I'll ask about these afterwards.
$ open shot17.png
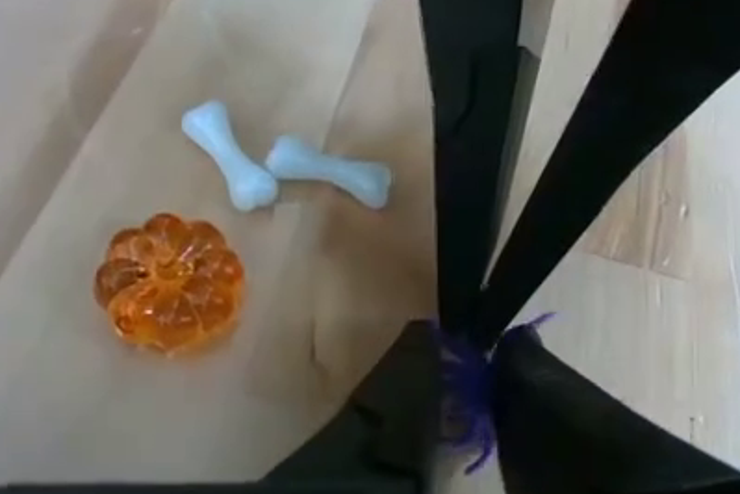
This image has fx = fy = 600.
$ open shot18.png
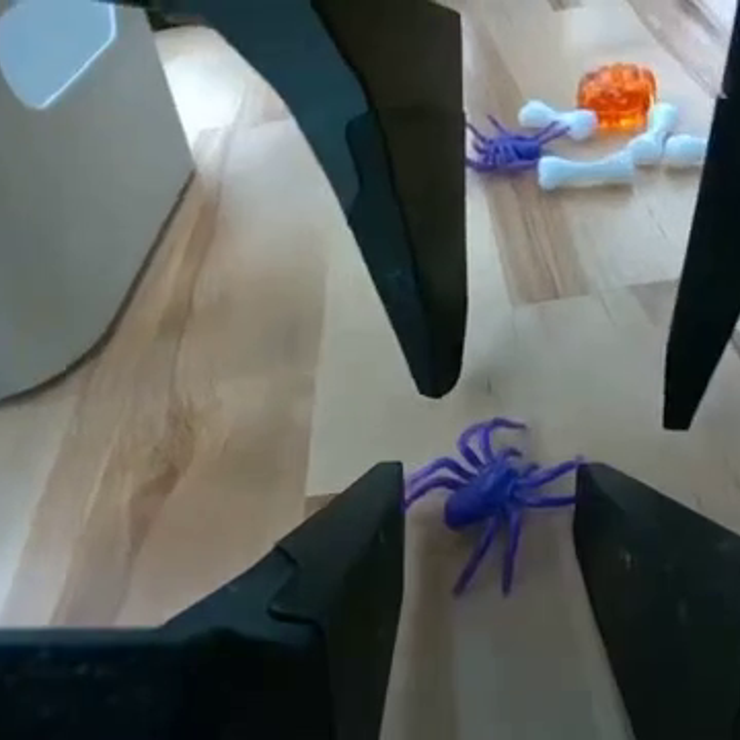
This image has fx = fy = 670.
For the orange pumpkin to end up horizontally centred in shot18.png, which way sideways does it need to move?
Left.
